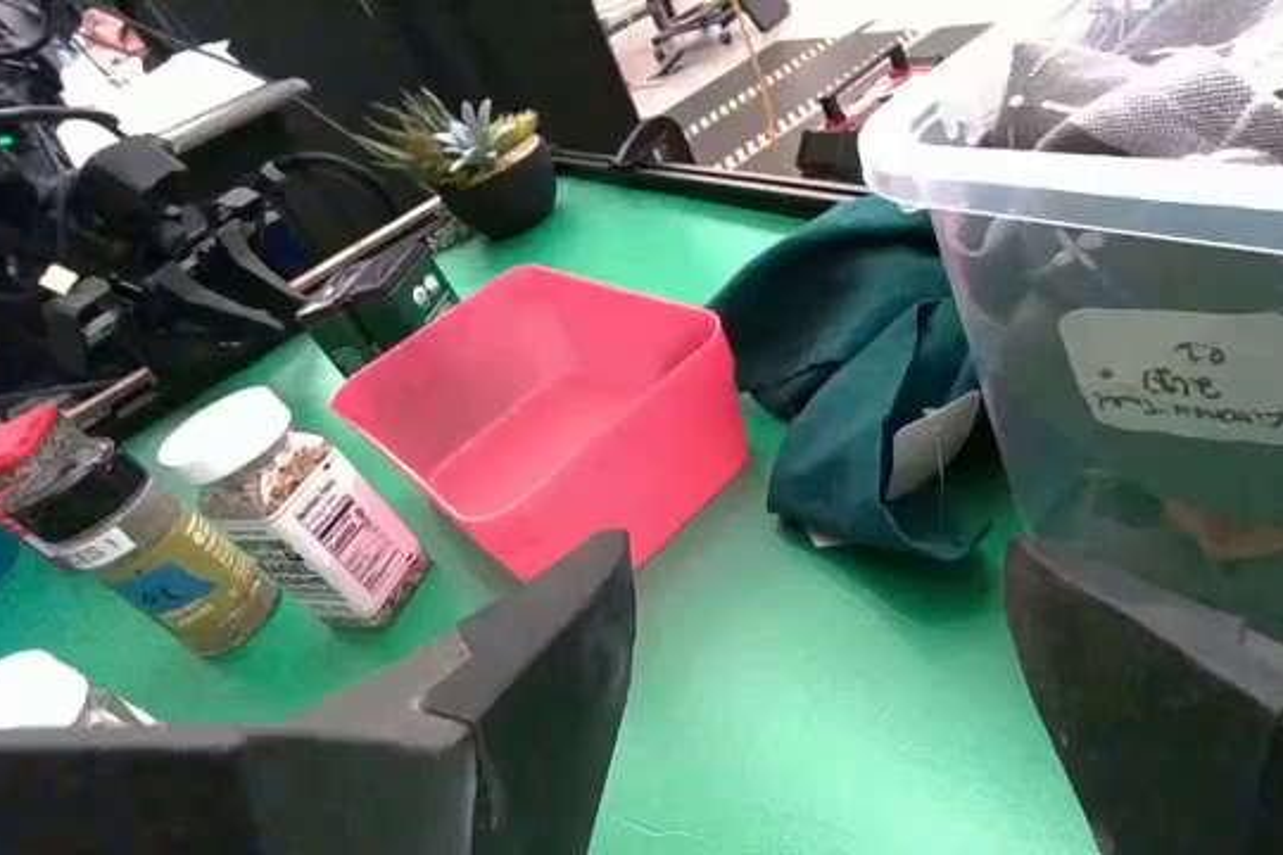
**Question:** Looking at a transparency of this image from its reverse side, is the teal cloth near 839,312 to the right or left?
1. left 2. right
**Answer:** 1.

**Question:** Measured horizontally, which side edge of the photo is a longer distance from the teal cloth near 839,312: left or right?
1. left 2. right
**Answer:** 1.

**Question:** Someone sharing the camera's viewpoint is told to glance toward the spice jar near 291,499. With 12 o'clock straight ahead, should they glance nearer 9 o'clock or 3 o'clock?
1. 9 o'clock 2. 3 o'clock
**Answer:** 1.

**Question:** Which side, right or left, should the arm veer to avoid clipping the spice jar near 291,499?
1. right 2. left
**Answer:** 1.

